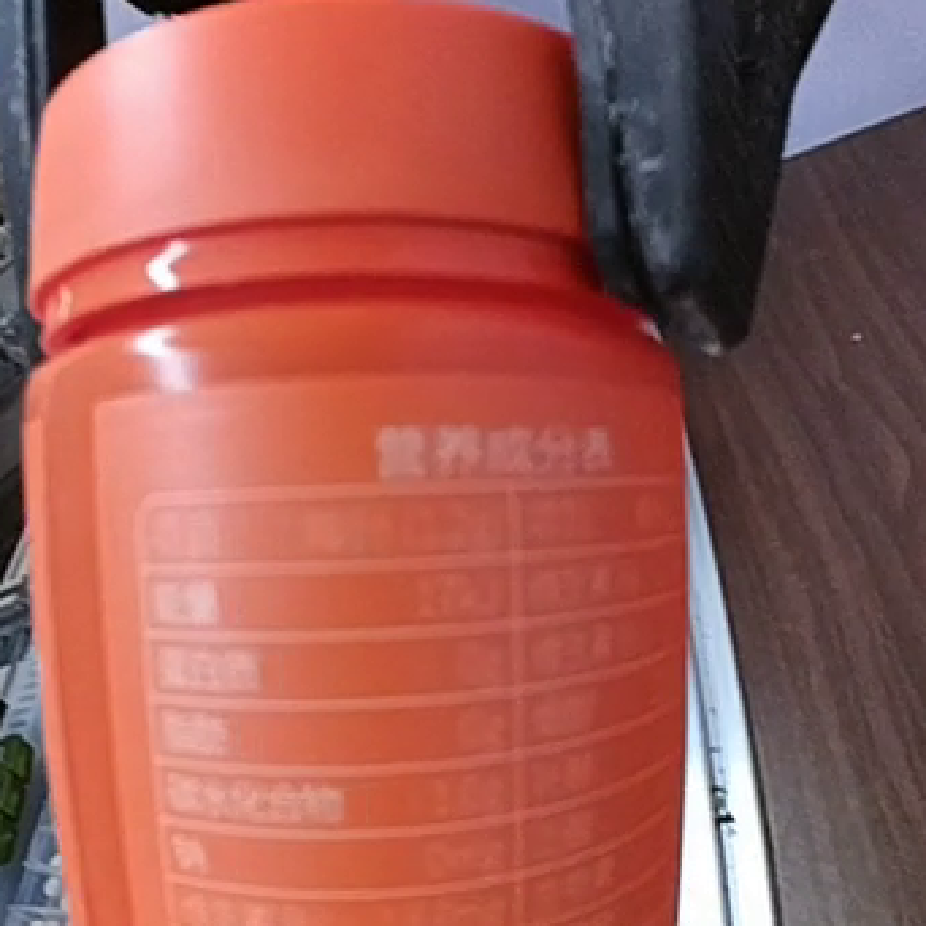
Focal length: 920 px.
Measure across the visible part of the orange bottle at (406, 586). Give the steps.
Real size ≈ 4.4 cm
Opposite edges: (36, 586), (683, 586)
Apparent size = 683 - 36 = 647 px
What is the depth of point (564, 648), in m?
0.054
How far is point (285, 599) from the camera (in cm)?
4.9
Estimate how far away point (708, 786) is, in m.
0.325
